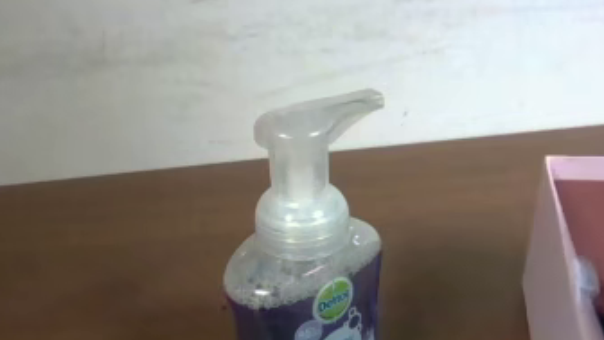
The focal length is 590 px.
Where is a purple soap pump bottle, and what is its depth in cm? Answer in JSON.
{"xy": [302, 267], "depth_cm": 25.6}
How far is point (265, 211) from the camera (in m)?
0.262
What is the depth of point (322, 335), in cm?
27.3
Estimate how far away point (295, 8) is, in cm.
55.3
